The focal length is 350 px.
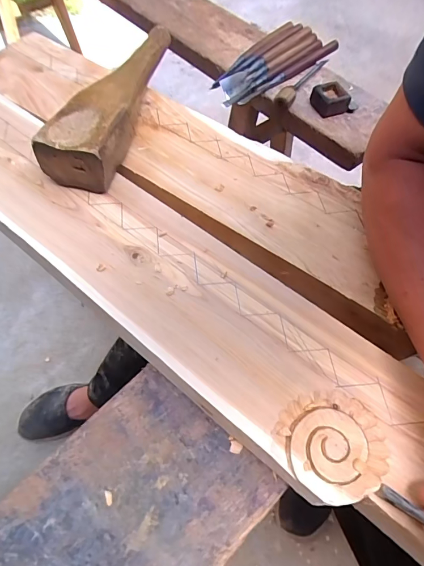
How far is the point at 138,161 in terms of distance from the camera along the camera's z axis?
0.368 meters

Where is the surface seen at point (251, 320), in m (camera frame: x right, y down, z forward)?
(0.032, 0.030, 0.279)

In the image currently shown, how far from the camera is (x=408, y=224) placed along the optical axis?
0.852 ft

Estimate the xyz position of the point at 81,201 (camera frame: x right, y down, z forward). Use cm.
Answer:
(-12.4, -7.8, 33.3)

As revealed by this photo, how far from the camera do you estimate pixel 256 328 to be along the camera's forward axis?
27.6 centimetres

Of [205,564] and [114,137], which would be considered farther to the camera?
[114,137]

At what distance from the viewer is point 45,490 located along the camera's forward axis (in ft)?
0.865

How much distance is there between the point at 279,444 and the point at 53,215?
27.3cm

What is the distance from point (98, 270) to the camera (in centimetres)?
29.8

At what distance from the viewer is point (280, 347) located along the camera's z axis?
0.270 m

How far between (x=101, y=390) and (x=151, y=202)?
492 mm

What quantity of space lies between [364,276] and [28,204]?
31.8cm

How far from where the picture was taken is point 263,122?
744 mm

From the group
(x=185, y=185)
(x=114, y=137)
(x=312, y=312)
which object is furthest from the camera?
(x=185, y=185)

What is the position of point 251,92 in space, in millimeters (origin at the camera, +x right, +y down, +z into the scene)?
(66, -317, 581)

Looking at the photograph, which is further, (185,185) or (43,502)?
(185,185)

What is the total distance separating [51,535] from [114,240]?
22.9 centimetres

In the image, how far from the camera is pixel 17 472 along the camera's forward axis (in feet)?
2.417

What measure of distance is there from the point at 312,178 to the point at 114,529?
1.173 ft

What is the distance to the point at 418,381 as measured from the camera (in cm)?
26.3

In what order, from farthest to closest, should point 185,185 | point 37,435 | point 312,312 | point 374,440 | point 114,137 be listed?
point 37,435, point 185,185, point 114,137, point 312,312, point 374,440

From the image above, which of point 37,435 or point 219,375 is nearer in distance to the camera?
point 219,375

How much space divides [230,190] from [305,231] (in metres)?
0.086
